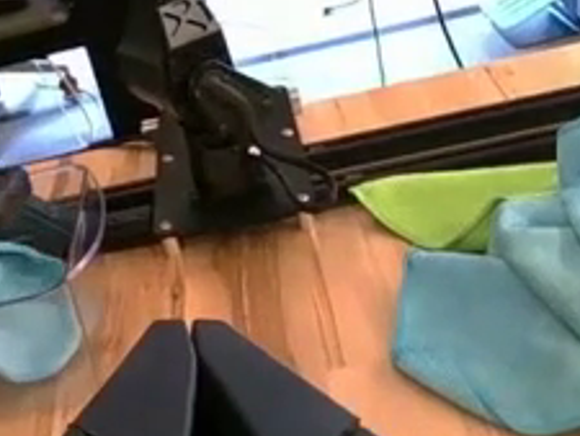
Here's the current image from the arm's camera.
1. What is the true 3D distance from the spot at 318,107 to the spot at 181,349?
around 729 mm
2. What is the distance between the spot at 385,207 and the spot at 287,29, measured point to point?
around 2726 mm
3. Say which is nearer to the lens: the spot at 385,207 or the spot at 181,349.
the spot at 181,349
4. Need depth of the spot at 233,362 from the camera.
around 91 mm
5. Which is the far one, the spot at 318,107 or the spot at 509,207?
the spot at 318,107
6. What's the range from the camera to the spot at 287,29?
around 3274 mm
